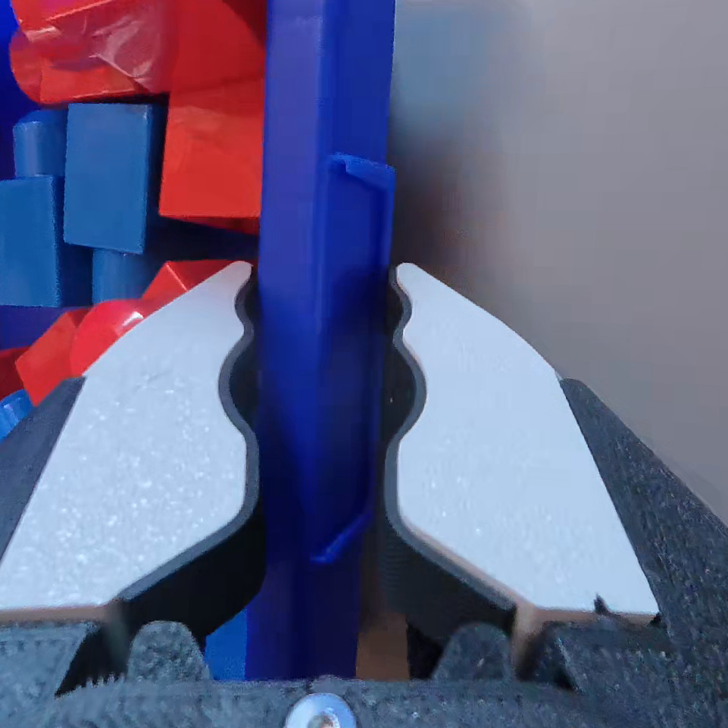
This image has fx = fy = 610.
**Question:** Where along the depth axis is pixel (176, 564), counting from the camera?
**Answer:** 6.7 centimeters

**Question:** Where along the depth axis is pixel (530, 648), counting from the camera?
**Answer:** 6.8 centimeters

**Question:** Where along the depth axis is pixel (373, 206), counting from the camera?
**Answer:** 12.2 centimeters

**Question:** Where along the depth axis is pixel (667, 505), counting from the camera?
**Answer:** 7.9 centimeters

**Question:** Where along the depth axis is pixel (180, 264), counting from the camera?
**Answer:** 13.7 centimeters

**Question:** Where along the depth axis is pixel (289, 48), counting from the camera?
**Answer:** 10.3 centimeters

